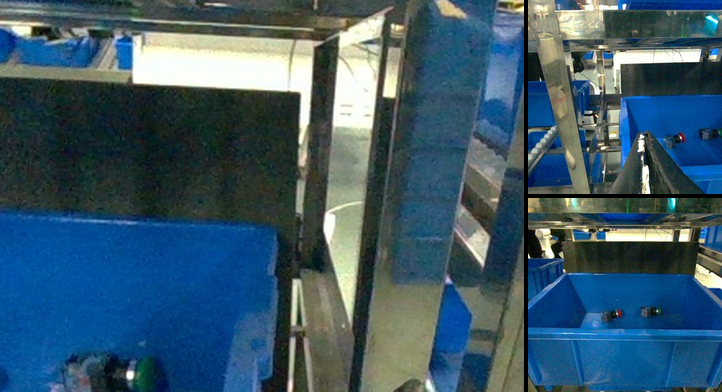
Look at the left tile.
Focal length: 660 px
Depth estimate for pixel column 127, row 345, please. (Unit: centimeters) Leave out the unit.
61.0
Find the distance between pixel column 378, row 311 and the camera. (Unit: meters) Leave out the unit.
0.334
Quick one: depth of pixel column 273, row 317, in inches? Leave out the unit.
16.5
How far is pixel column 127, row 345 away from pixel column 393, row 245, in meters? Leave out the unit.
0.365
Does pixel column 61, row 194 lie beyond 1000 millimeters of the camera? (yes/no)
no
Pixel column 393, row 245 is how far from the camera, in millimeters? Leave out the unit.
319
